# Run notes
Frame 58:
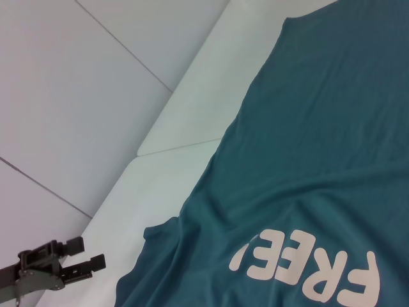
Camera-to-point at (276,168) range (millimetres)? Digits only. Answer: 489
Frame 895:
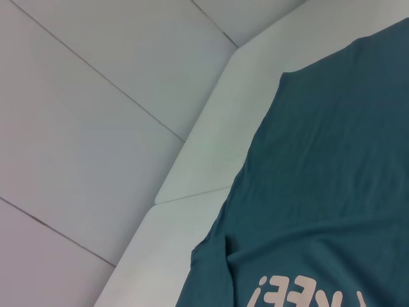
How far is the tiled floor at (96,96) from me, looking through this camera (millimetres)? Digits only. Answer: 981
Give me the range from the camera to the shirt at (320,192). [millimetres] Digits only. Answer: 506
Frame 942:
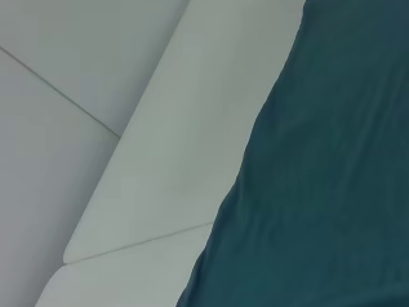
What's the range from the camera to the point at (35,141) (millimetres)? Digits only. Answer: 1035
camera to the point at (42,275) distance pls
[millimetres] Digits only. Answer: 1010
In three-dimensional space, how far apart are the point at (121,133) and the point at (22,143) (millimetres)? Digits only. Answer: 154
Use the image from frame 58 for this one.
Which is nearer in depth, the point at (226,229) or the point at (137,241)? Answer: point at (226,229)
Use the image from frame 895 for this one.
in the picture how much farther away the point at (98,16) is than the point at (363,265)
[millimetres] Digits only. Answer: 626
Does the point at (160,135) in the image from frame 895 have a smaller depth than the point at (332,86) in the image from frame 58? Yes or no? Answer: no
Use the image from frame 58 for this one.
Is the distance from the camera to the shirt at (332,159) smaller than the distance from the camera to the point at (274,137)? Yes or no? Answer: yes
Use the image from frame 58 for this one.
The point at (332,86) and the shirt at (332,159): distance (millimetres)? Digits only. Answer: 135
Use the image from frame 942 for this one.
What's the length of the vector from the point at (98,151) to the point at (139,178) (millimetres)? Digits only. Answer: 161
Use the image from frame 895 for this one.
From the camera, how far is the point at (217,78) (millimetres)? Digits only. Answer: 1198
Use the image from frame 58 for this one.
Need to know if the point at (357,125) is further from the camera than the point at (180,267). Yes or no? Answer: no
